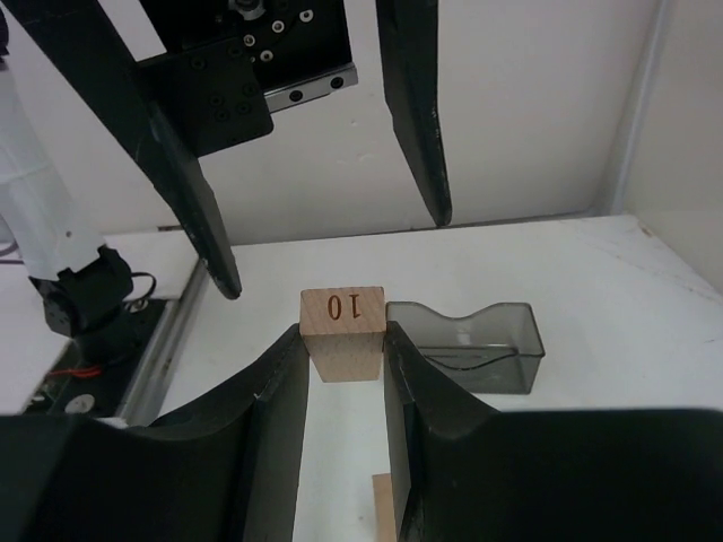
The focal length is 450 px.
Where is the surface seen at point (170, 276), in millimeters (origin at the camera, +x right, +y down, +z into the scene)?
(-298, 3, 682)

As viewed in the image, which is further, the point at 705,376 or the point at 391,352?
the point at 705,376

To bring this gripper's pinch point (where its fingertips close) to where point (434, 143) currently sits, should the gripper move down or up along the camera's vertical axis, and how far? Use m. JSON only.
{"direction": "up", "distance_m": 0.065}

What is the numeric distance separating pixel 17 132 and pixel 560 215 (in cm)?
84.0

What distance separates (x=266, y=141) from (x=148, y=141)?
2.015ft

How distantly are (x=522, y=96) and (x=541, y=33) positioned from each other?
0.304ft

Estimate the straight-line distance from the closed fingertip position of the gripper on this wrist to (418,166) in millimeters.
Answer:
67

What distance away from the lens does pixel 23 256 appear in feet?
1.43

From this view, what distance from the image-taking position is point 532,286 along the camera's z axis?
24.06 inches

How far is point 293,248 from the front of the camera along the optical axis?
731 mm

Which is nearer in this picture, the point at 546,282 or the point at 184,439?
the point at 184,439

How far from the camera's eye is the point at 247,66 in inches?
6.91

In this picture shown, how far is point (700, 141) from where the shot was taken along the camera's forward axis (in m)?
0.57

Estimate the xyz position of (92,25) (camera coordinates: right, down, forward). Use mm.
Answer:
(-80, -73, 130)

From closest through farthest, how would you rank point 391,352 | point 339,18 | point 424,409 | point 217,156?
point 424,409 → point 391,352 → point 339,18 → point 217,156

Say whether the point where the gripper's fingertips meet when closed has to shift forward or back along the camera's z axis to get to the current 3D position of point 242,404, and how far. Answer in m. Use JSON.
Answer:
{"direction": "back", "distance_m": 0.069}

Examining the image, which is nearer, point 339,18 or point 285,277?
point 339,18

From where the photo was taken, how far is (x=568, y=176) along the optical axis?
816mm

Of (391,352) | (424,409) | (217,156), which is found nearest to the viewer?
(424,409)

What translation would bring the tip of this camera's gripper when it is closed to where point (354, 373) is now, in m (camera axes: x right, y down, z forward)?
(0.002, 0.015, 0.005)

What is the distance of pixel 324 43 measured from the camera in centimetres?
18.9

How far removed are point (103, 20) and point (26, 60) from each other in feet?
2.24

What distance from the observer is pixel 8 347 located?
583mm

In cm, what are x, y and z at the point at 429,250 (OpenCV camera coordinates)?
(10.3, -3.7, 70.0)

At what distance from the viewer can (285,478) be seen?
9.3 cm

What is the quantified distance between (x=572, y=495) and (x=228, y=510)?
4.9 cm

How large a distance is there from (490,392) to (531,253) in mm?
279
